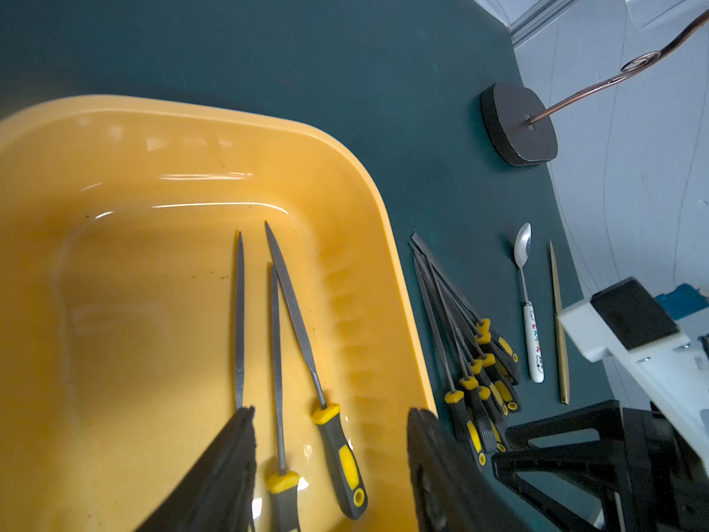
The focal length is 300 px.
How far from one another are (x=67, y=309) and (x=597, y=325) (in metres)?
0.28

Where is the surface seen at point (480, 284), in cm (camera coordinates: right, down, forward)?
(13.6, 1.8, 33.5)

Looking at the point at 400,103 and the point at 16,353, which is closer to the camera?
the point at 16,353

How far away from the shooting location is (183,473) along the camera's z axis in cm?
13.7

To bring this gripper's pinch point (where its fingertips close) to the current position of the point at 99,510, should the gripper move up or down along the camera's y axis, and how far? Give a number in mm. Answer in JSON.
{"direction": "down", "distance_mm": 45}

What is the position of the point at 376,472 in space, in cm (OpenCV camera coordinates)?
(1.3, 11.8, 18.7)

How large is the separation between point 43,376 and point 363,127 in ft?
0.86

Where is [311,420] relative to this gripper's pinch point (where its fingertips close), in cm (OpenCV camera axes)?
(-2.1, 3.9, 8.5)

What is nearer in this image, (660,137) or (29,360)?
(29,360)

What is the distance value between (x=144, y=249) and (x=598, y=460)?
0.28 metres

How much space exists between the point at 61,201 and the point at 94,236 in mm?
22

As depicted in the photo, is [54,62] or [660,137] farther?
[660,137]

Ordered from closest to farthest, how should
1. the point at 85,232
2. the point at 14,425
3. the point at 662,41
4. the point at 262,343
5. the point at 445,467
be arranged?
the point at 445,467, the point at 14,425, the point at 85,232, the point at 262,343, the point at 662,41

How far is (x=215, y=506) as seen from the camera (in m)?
0.06

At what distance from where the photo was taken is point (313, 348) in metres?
0.19

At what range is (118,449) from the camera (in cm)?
12.5

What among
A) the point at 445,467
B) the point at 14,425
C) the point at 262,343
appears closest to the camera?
the point at 445,467

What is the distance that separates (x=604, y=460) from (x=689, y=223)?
0.46 metres

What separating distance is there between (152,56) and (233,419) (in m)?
0.20

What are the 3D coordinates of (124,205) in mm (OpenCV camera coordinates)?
(-115, -28, 142)

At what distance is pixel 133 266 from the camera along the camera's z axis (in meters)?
0.14

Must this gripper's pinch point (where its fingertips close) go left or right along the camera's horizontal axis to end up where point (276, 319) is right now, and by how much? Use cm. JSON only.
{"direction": "left", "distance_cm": 4.1}

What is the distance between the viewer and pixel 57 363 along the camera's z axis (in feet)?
0.38

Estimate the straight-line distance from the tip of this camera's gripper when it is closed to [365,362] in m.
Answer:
0.09

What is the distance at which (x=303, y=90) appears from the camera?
237mm

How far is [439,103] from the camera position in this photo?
364mm

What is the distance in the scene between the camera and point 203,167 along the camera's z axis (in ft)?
0.47
